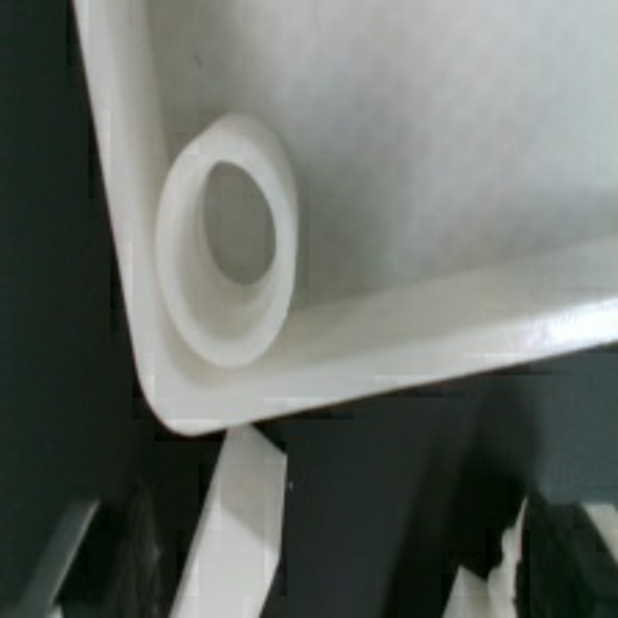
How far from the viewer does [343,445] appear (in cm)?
14.7

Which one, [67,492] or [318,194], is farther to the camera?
[67,492]

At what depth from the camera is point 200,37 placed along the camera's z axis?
0.121 metres

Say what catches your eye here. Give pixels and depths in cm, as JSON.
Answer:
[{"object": "white strip", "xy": [249, 525], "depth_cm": 12.4}, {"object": "round socket", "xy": [227, 244], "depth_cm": 13.1}]

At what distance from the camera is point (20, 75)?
0.126 meters

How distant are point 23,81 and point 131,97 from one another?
51mm

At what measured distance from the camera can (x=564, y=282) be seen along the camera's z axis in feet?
0.389

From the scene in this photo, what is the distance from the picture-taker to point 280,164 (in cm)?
11.0

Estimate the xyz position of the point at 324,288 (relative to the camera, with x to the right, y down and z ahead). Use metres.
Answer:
(0.003, -0.003, 0.134)

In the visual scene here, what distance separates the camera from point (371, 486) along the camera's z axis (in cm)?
15.0

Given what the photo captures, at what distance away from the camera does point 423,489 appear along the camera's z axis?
0.150 metres

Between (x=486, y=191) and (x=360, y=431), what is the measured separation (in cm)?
5.8

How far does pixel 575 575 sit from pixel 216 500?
0.087 m

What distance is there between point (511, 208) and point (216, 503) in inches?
3.85

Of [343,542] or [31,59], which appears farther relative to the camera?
[343,542]

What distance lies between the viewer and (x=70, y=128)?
5.07 inches

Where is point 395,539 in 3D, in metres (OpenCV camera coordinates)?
(0.029, 0.047, 0.153)
